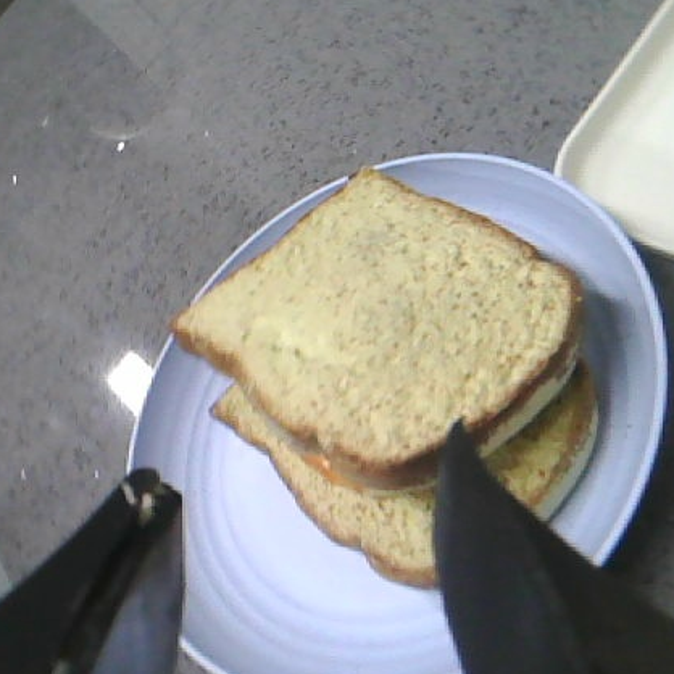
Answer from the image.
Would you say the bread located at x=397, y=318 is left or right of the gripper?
The bread located at x=397, y=318? right.
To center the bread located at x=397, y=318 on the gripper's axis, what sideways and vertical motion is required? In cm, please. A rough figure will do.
Go 3cm to the right and 3cm down.
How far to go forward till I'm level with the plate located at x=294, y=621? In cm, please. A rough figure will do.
About 14cm along the axis.
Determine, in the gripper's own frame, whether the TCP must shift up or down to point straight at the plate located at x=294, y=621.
Move down.
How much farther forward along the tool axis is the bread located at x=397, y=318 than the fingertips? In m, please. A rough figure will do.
Roughly 0.16m ahead of the tips.
